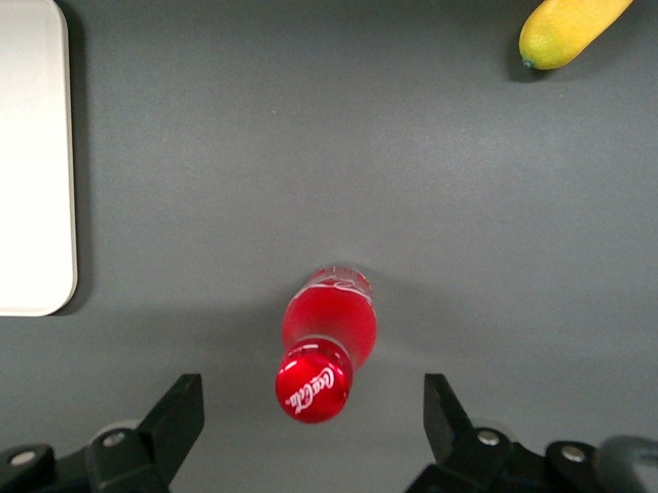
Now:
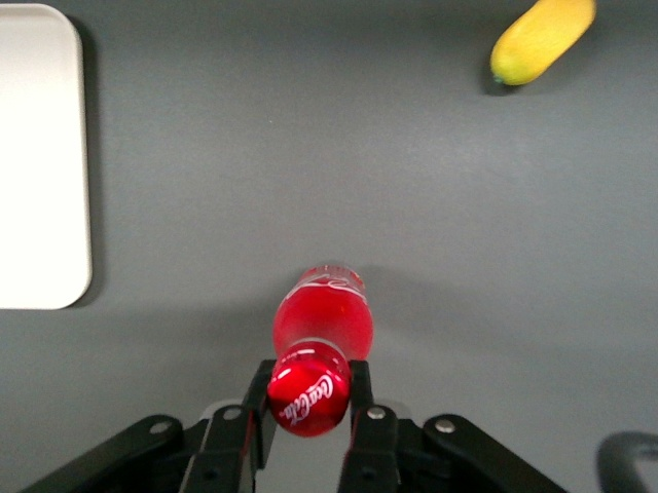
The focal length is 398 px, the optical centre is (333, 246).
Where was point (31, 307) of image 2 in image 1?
[14, 314]
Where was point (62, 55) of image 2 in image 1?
[47, 40]
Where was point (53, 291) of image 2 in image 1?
[38, 296]
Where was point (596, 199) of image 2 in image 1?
[637, 198]
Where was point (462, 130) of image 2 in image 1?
[485, 121]
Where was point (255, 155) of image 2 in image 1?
[256, 149]
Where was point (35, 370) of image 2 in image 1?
[18, 382]
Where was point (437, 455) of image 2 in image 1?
on the gripper
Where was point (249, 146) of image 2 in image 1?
[250, 139]
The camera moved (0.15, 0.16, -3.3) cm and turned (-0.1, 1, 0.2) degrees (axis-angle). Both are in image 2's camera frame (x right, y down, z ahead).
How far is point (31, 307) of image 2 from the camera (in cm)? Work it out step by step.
Match in image 1: (14, 314)
Lens distortion: small
Without the rotation = (14, 314) rotated by (0.1, -1, -0.2) degrees = (3, 315)
Disparity in x = 3 - 31 = -28 px
Pixels from centre = 3 - 333 = -330 px
Depth = (focal length · move right - pixels from centre · move ahead) / disparity = (398 · 0.15 - (-330) · (-3.3)) / (-28) = (59.7 - 1089) / (-28) = -1029.3 / (-28) = 36.8 cm
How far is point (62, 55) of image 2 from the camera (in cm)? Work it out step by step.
Match in image 1: (47, 40)
Lens distortion: small
Without the rotation = (47, 40) rotated by (0.1, -1, -0.2) degrees = (35, 37)
Disparity in x = 35 - 62 = -27 px
Pixels from centre = 35 - 333 = -298 px
Depth = (focal length · move right - pixels from centre · move ahead) / disparity = (398 · 0.15 - (-298) · (-3.3)) / (-27) = (59.7 - 983.4) / (-27) = -923.7 / (-27) = 34.2 cm
